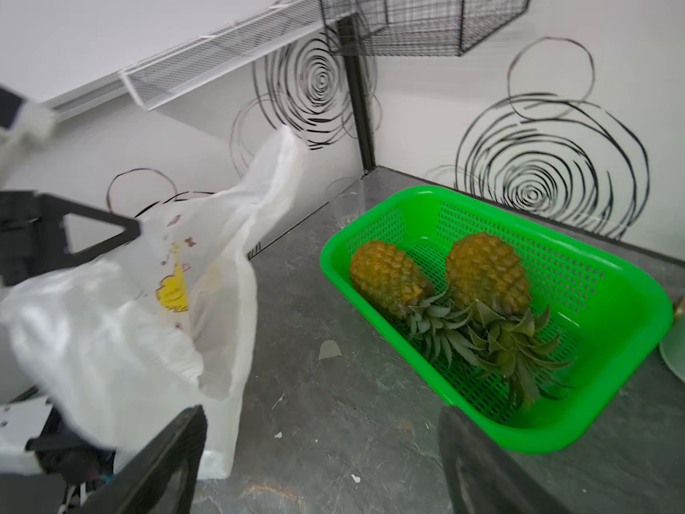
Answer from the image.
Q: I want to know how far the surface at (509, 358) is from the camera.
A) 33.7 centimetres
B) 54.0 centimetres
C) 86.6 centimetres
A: A)
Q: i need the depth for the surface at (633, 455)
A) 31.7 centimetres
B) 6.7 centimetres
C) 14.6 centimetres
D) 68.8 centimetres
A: A)
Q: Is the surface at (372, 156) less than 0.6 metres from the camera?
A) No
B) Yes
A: A)
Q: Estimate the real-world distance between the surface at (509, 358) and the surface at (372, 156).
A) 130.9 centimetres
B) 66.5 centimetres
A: B)
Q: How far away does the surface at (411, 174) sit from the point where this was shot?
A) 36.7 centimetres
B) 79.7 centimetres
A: B)
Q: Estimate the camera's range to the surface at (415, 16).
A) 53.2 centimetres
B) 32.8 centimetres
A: A)
